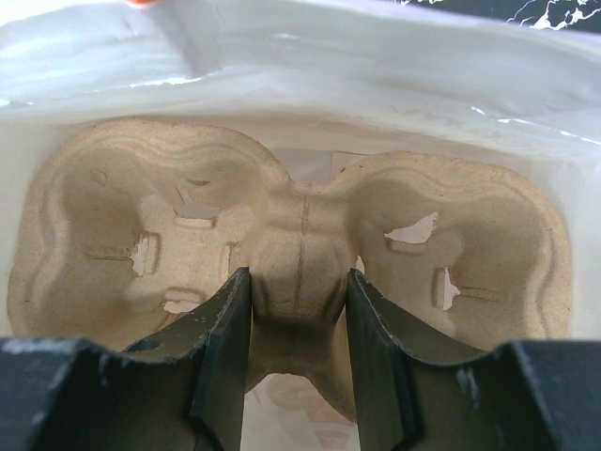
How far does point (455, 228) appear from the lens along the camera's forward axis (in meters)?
0.163

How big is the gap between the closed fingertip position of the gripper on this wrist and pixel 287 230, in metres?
0.025

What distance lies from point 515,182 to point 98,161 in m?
0.161

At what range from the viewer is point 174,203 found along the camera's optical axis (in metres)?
0.165

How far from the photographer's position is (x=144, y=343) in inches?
2.97

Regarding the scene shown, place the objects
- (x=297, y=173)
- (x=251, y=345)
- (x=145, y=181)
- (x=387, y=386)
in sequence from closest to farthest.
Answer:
(x=387, y=386) → (x=251, y=345) → (x=145, y=181) → (x=297, y=173)

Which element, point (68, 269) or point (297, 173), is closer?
point (68, 269)

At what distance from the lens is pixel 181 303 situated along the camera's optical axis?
17.0 cm

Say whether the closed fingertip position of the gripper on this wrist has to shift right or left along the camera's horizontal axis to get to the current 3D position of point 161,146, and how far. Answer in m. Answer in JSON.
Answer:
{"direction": "left", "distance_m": 0.052}

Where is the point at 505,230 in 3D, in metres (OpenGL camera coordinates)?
(0.083, 0.000, -0.151)

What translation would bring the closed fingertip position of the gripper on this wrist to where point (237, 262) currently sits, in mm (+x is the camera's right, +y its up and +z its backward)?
(-29, 4, -19)

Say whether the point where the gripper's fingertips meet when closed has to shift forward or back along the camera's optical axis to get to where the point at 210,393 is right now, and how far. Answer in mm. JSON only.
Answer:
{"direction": "back", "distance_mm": 81}

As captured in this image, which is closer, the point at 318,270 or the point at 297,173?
the point at 318,270

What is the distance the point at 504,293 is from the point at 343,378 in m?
0.077

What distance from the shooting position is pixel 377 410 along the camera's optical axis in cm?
7.6

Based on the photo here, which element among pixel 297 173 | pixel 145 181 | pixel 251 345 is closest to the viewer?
pixel 251 345

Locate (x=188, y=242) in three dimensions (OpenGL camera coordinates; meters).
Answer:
(-0.053, -0.006, -0.169)

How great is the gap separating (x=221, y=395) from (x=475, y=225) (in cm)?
12.6

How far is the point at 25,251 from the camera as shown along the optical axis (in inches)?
5.16

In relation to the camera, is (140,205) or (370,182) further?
(140,205)

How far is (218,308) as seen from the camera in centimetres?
10.0

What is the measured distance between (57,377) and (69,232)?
0.130 meters

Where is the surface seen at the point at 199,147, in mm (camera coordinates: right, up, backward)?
(-39, 31, -138)

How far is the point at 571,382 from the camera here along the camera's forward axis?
0.103ft

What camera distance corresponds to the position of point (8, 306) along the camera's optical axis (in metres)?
0.127

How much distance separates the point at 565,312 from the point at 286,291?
0.351ft

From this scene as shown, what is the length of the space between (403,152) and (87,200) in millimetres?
126
